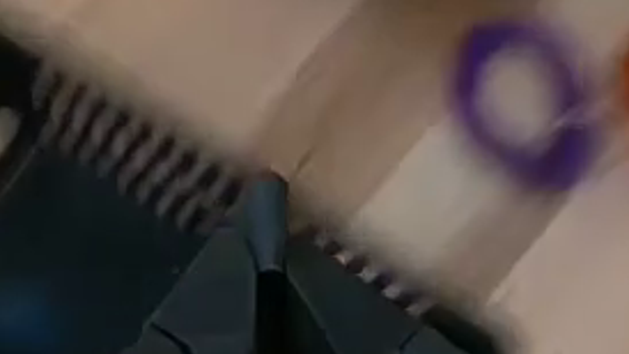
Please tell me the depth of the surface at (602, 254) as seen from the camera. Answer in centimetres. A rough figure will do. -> 24 centimetres.
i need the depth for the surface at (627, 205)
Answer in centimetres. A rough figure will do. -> 24 centimetres.
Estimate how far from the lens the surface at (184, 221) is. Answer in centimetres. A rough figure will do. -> 22 centimetres.
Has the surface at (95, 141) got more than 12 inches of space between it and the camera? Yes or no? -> No.
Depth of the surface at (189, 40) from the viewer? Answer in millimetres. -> 239 millimetres.
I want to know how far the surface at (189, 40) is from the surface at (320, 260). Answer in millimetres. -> 159 millimetres.
